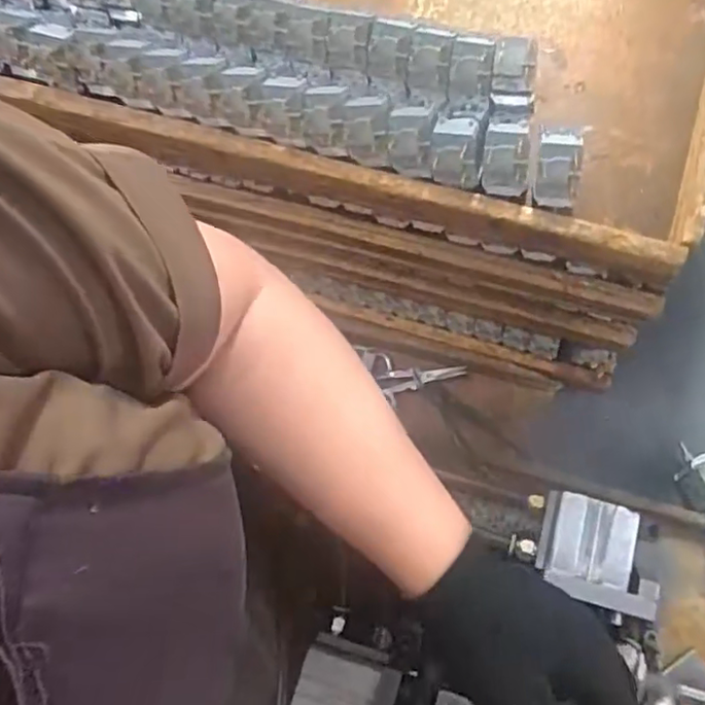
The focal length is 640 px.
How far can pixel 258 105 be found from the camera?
0.345 meters

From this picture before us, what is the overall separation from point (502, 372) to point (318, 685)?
10.41 inches

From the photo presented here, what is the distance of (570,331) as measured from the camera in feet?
1.500

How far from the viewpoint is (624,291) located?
37.4 centimetres

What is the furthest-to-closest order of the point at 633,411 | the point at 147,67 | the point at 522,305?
the point at 633,411, the point at 522,305, the point at 147,67

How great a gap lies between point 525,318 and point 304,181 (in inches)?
7.80

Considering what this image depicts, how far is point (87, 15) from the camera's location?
40.5 centimetres

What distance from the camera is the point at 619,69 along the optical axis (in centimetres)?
36.5

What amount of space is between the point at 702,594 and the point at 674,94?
36.8 centimetres

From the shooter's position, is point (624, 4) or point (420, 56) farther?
point (624, 4)

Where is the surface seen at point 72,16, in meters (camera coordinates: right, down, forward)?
(-0.171, -0.211, 0.412)

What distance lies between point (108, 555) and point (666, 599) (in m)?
0.418

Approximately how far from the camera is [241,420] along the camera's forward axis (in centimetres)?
33.2

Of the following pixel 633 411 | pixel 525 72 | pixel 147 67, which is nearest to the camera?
pixel 525 72

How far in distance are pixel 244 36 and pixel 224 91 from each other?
0.045m

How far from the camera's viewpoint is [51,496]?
213mm

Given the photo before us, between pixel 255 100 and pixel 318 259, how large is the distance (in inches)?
6.92

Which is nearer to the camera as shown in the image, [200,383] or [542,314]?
[200,383]

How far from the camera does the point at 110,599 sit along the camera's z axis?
22.2 centimetres

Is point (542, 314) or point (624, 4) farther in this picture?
point (542, 314)

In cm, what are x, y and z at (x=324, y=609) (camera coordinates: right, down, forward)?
(-1.4, 17.0, 45.2)

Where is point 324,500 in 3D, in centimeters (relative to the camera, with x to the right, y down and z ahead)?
(-1.1, 7.3, 33.6)

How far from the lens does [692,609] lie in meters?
0.466
